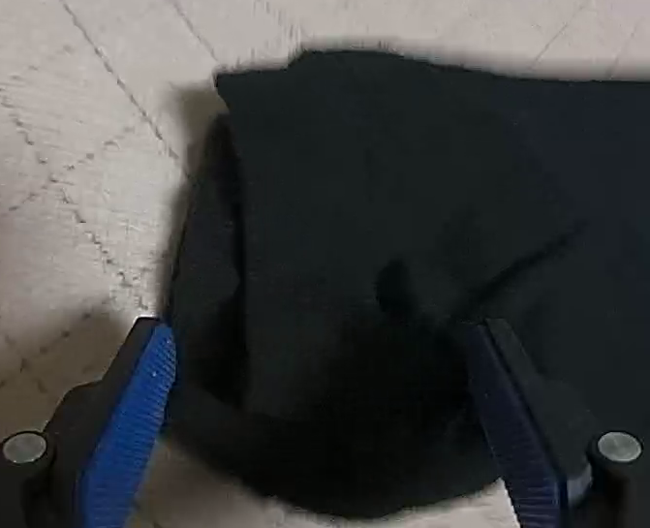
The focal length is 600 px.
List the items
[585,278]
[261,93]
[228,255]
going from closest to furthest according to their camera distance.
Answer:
[228,255] < [261,93] < [585,278]

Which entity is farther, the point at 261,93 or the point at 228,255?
the point at 261,93

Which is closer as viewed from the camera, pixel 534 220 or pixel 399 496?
pixel 399 496

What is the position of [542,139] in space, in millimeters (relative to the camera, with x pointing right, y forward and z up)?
(84, 213, 46)

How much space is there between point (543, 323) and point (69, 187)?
0.477ft

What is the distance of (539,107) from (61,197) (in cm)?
18.1

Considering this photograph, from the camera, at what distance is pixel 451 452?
0.146 m

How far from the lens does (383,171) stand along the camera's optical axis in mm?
177

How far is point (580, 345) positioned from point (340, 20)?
146 mm

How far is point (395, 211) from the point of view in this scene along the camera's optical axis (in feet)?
0.566

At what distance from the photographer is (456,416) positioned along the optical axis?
149 mm

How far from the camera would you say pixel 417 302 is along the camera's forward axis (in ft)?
0.530

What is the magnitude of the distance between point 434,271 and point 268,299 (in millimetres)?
50

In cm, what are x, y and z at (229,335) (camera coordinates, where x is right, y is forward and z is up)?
(-2.3, 14.4, -1.8)

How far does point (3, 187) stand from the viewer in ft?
0.456

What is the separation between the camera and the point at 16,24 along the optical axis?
0.515 ft

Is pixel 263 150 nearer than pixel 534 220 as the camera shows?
Yes

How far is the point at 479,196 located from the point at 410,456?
88 millimetres

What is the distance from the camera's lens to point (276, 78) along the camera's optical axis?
0.176 meters

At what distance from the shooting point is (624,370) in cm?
18.5

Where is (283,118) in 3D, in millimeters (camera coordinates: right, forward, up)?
(-12, 171, 43)

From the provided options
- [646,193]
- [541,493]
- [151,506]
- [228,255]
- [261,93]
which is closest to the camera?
[541,493]

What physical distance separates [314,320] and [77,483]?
85 millimetres
